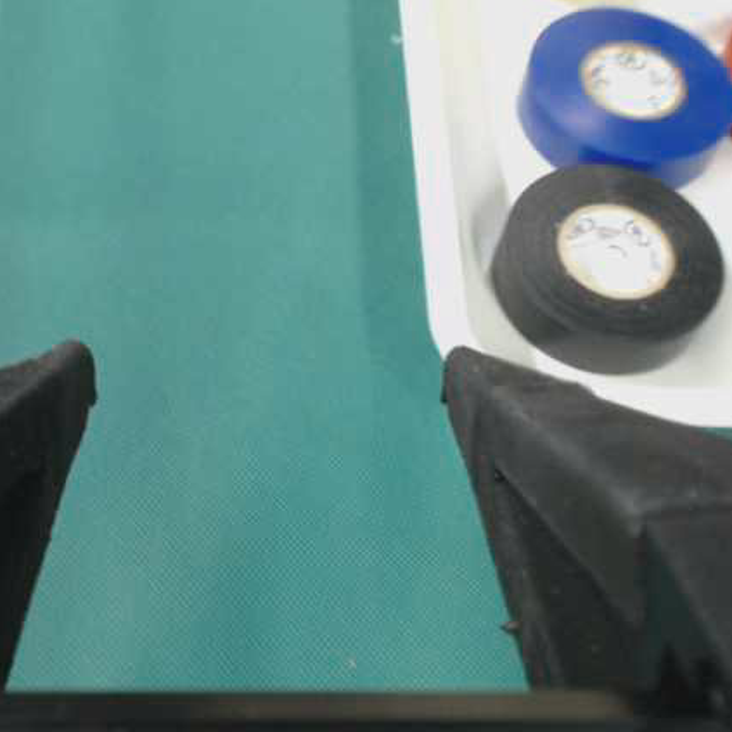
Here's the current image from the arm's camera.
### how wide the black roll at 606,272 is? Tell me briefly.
The true width of the black roll at 606,272 is 6.6 centimetres.

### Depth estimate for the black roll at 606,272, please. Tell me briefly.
The black roll at 606,272 sits 35.3 centimetres from the camera.

